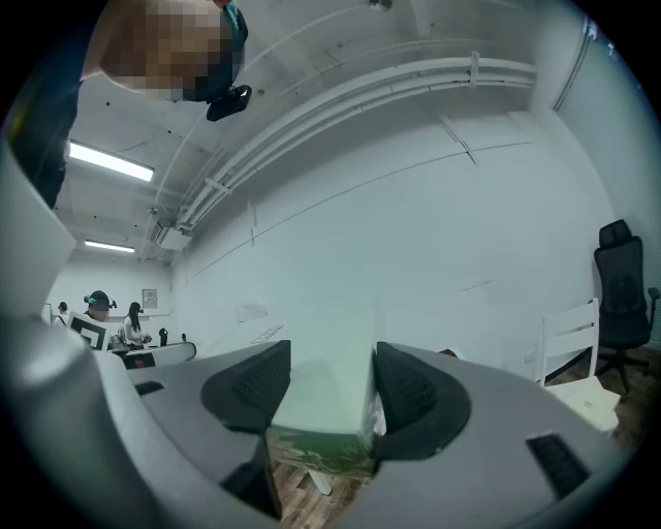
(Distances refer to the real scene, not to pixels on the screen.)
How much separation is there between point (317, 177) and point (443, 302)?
165.0cm

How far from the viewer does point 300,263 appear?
1493 millimetres

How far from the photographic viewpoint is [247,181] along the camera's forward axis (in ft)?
6.955

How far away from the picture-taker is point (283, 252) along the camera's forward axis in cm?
159.8

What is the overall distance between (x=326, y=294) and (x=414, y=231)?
888 mm

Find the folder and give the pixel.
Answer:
(324, 398)

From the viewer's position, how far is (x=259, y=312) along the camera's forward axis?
159.2 centimetres

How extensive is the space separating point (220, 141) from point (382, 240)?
2.501 meters

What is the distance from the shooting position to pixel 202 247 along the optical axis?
2494mm

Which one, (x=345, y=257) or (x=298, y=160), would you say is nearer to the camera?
(x=345, y=257)

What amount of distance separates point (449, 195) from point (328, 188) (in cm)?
108.8

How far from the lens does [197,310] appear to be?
7.832ft

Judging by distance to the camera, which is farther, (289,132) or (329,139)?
(329,139)

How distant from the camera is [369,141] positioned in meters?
1.356

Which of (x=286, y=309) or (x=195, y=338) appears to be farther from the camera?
(x=195, y=338)

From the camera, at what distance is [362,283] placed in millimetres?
1231

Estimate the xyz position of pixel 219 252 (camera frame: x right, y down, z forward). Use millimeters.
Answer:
(-1808, -179, 2173)

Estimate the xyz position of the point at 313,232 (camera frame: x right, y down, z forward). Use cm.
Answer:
(-18.4, -29.6, 147.2)
